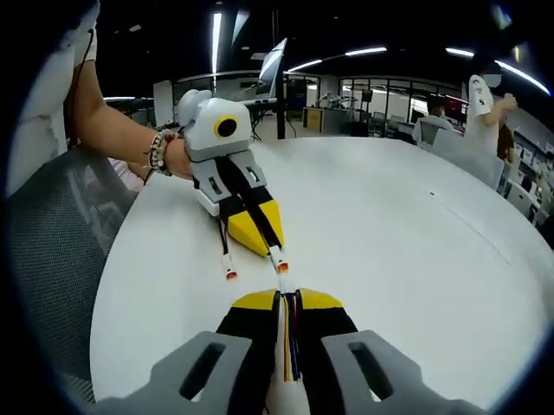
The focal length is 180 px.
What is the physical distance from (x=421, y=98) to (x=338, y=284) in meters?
5.615

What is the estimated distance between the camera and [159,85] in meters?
3.903

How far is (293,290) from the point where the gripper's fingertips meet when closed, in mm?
26

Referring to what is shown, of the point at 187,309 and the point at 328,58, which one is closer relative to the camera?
the point at 187,309

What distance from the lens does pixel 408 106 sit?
3564 millimetres

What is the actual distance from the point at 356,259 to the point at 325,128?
4.673 meters

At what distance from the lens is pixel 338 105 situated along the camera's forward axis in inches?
166.80

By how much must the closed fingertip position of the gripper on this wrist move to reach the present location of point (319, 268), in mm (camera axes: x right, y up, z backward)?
(24, -1, -41)

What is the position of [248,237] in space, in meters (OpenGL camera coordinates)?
(-0.032, -0.025, -0.169)

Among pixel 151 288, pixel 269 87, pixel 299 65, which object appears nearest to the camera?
pixel 151 288

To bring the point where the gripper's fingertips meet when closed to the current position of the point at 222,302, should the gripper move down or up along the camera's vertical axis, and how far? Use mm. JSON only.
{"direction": "down", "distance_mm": 23}

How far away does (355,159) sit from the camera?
45.8 centimetres

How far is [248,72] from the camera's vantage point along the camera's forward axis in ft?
14.965

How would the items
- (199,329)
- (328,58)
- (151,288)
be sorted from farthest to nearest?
(328,58) → (151,288) → (199,329)

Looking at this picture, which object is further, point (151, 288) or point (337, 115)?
point (337, 115)

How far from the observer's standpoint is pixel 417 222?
0.224 meters

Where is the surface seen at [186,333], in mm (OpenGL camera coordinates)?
(-78, -99, -107)

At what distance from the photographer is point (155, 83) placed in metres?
3.800

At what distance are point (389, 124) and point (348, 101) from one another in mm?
1303

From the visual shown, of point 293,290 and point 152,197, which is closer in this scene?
point 293,290

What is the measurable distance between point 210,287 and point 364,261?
15.5 cm

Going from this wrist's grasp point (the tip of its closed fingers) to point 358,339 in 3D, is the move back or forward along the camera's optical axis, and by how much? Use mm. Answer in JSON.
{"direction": "back", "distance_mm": 75}

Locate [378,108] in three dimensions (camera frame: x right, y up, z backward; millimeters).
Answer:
(2852, 3063, -4318)

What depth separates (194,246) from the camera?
0.628 feet

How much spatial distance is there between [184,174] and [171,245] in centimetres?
9.9

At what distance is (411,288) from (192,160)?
276 mm

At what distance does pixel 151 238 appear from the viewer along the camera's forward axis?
0.650 feet
